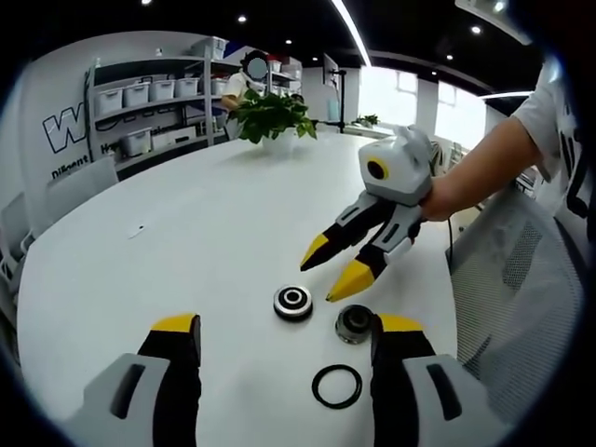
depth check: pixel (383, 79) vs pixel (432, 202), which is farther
pixel (383, 79)
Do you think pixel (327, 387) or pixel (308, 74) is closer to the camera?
pixel (327, 387)
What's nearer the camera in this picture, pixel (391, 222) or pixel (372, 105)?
pixel (391, 222)
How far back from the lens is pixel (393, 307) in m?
0.206 meters
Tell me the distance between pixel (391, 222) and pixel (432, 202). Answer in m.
0.068 meters
